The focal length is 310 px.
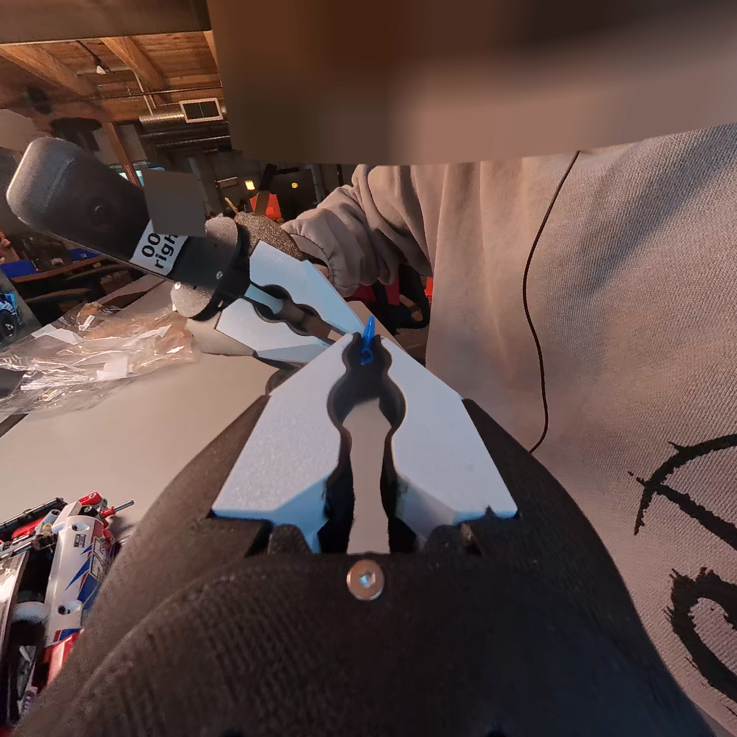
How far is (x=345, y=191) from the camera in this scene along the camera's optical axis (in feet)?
1.28

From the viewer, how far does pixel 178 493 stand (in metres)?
0.07

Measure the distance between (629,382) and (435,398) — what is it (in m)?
0.10

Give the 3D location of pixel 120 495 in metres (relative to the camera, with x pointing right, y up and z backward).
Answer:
(-0.242, -0.124, -0.302)

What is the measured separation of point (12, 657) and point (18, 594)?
0.05 metres

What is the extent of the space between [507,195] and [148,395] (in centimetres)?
53.0

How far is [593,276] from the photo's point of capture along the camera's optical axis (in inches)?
6.00

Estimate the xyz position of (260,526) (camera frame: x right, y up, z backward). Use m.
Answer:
(-0.022, -0.032, -0.062)

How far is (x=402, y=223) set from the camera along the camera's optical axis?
35.0 centimetres

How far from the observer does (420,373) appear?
0.11m

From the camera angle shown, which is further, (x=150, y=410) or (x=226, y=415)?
(x=150, y=410)

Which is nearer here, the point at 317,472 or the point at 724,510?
the point at 317,472

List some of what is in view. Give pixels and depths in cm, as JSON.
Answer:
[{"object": "grey table", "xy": [139, 418], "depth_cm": 41.8}, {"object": "part-built lego car", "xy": [63, 566], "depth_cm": 19.4}]

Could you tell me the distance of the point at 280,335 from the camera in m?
0.17

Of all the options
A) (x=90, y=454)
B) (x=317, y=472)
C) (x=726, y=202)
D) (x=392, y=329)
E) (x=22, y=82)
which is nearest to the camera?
(x=317, y=472)

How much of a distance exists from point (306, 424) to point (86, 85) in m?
7.62

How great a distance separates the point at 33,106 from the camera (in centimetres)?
457.7

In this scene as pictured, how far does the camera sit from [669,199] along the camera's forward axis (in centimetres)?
12.3
